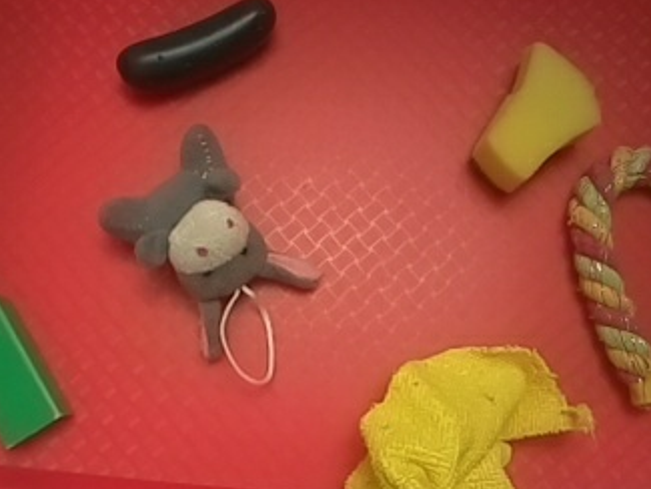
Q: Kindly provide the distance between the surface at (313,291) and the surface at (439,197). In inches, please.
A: 2.8 inches
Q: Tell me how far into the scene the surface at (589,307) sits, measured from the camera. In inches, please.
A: 11.6 inches
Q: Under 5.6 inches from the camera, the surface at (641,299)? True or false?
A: false
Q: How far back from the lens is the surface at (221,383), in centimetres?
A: 28.3 centimetres
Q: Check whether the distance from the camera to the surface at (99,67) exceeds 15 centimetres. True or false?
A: true
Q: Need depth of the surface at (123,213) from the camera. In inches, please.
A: 10.7 inches
